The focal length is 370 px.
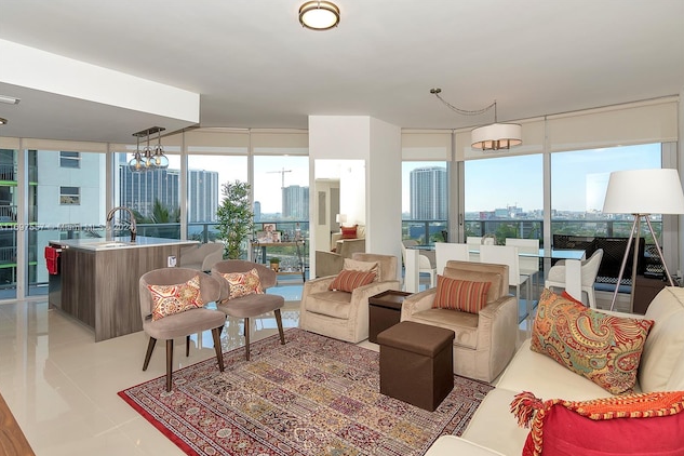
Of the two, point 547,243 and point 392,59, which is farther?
point 547,243

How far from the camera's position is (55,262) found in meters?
4.64

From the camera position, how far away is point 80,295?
416 cm

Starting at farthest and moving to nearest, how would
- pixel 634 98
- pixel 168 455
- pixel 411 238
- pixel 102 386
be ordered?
pixel 411 238 → pixel 634 98 → pixel 102 386 → pixel 168 455

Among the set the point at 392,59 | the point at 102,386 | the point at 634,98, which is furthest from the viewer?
the point at 634,98

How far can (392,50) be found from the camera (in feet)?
11.0

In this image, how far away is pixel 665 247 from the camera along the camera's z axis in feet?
16.2

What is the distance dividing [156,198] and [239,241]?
178cm

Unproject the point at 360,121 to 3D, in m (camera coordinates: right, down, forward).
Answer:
(0.28, -1.63, 5.62)

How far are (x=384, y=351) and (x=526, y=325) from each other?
7.77 ft

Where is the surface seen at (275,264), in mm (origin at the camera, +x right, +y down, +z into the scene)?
(-1153, 622, 6323)

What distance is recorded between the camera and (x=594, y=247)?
5302 mm

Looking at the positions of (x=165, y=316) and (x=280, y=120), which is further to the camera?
(x=280, y=120)

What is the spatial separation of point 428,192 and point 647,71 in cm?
351

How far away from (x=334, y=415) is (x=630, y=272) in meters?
4.68

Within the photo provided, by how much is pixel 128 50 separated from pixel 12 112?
1906 millimetres

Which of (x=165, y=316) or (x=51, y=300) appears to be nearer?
(x=165, y=316)

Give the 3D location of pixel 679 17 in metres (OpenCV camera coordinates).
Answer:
(2.61, -1.63, 2.84)

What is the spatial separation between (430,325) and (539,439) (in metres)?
1.78

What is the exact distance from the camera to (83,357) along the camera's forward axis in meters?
3.37

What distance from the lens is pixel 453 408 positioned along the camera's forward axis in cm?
244

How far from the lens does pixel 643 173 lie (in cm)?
262

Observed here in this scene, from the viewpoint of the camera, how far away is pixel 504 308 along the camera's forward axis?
9.55ft
